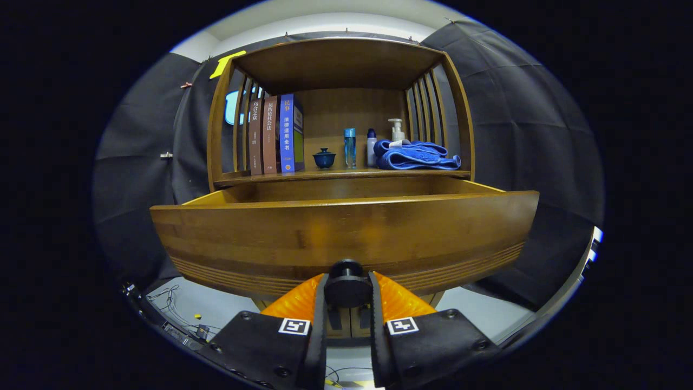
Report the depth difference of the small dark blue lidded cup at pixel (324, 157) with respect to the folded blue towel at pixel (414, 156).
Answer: approximately 17.8 centimetres
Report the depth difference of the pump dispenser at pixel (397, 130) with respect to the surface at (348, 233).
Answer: approximately 38.2 centimetres
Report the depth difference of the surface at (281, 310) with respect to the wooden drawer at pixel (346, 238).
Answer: approximately -5.8 centimetres
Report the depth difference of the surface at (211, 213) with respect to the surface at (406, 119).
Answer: approximately -45.9 centimetres
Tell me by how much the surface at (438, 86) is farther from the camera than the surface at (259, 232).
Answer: approximately 20.7 centimetres
